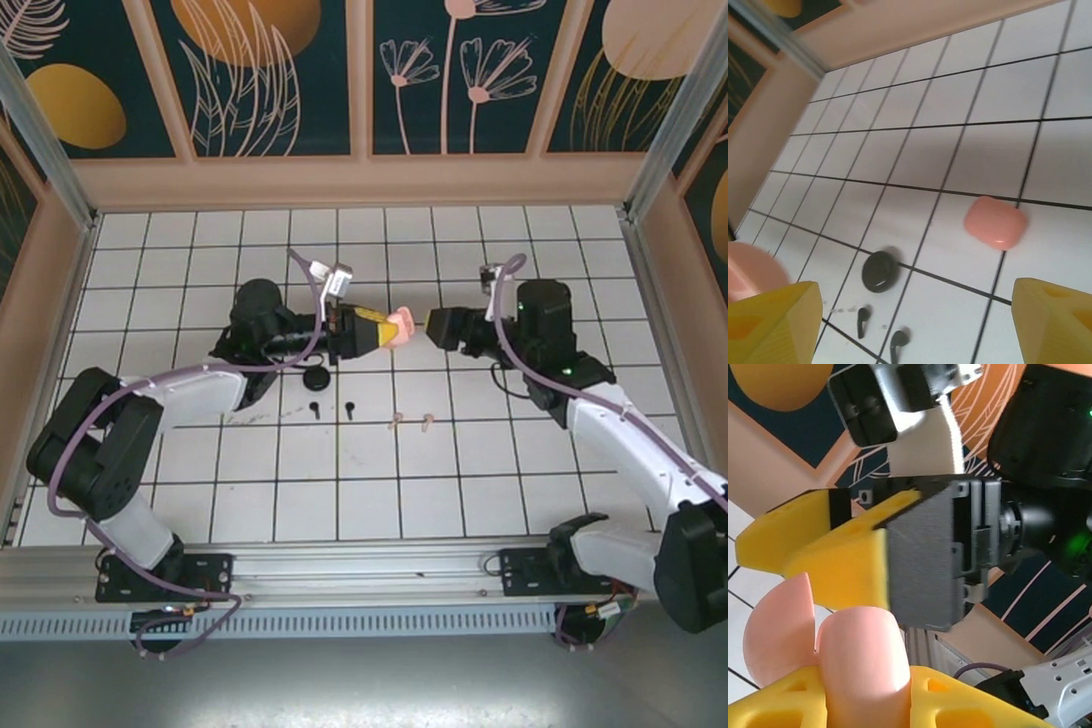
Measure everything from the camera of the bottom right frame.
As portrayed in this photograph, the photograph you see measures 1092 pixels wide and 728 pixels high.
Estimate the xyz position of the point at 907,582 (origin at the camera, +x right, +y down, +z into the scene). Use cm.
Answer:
(-0.1, 1.4, 13.9)

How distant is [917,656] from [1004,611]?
217 millimetres

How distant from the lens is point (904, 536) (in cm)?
13.6

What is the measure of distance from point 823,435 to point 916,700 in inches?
23.85

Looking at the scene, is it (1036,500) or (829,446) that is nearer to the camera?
(1036,500)

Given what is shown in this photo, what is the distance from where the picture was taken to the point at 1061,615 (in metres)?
0.76

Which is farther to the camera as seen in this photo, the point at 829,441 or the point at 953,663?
the point at 953,663

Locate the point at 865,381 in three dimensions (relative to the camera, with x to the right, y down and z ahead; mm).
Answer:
(-22, -79, 178)

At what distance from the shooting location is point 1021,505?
237 mm

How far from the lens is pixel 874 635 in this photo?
3.17 inches

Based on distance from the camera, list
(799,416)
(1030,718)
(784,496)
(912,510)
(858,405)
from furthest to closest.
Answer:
(784,496) > (799,416) > (858,405) > (912,510) > (1030,718)

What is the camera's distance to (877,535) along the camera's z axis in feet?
0.42

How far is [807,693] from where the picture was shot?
7.3 centimetres

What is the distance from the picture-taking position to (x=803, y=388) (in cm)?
59.0

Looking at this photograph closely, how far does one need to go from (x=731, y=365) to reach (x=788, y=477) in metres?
0.20

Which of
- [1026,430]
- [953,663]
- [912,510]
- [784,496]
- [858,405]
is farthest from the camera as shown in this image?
[953,663]

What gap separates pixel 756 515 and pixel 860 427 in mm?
528

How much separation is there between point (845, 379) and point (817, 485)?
48.2 centimetres

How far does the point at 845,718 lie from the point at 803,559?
7.0 cm

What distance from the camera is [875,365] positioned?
0.17 metres

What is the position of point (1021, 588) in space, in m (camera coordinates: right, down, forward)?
(0.212, 0.082, 0.741)

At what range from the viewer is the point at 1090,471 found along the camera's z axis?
0.770 ft

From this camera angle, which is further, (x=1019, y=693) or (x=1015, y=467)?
(x=1019, y=693)
